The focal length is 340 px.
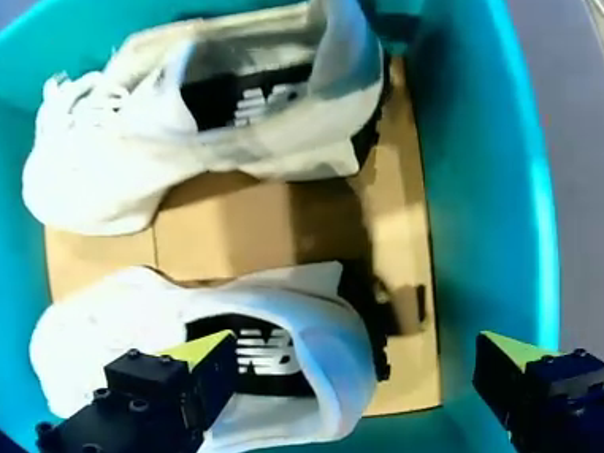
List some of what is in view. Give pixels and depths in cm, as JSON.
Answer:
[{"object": "shoe", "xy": [298, 385], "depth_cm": 18.6}, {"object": "shoebox", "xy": [496, 140], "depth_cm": 11.3}]

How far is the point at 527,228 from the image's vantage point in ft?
0.32

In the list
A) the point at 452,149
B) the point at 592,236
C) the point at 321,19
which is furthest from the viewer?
the point at 592,236

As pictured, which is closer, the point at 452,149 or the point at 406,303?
the point at 452,149

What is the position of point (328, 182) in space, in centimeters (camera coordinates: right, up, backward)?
(1.9, 3.1, -23.6)

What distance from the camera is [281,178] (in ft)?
0.74

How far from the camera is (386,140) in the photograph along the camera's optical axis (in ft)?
0.76

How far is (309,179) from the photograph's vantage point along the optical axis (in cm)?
22.7

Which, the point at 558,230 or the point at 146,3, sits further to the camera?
the point at 558,230

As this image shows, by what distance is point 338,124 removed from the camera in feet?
0.53

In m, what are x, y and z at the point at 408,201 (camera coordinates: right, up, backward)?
(0.075, 0.017, -0.228)

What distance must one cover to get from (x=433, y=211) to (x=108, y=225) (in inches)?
9.44

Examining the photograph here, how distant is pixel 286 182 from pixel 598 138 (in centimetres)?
28.7

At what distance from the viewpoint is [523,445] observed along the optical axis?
0.06 metres

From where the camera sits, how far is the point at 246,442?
0.15 meters

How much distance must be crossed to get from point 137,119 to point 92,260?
17.8 cm

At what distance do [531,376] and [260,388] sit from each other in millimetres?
165

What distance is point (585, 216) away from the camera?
0.702 ft
